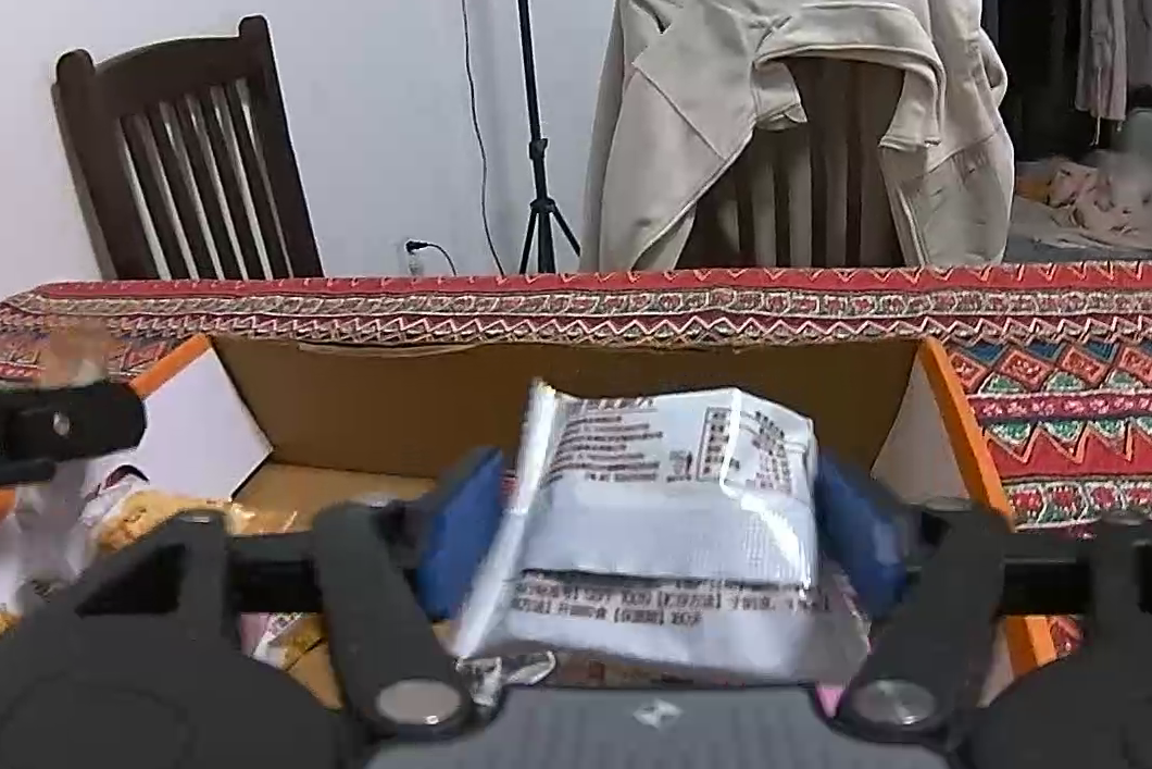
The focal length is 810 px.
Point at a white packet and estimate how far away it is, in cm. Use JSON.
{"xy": [679, 483], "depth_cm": 12.7}
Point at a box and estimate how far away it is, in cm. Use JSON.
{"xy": [347, 423], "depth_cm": 34.4}
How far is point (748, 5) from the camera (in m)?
1.007
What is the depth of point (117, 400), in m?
0.151
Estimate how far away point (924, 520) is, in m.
0.094
